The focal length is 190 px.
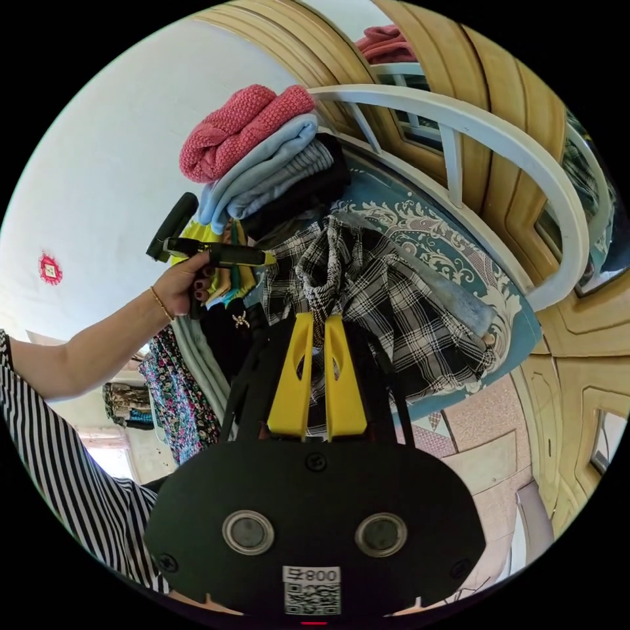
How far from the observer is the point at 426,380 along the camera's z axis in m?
0.21

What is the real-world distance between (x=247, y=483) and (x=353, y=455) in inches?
1.26

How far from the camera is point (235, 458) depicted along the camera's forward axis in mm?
44

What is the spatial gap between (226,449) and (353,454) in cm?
3.9

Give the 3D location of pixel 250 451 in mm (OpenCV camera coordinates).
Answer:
(-19, 39, 46)

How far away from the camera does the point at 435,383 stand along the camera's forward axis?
203 mm

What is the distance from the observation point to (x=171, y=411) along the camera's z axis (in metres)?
0.35

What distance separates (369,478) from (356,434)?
2.0 centimetres

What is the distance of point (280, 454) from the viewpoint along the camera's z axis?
0.05 metres

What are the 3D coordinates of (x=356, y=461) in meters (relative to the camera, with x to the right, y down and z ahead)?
(0.013, 0.041, 0.045)

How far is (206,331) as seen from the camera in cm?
41.4

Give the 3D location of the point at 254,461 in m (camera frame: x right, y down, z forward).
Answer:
(-0.017, 0.041, 0.044)

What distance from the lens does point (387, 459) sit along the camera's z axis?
4.4cm

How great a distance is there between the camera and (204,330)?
1.359 feet

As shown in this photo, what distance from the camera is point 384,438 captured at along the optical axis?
5.6cm
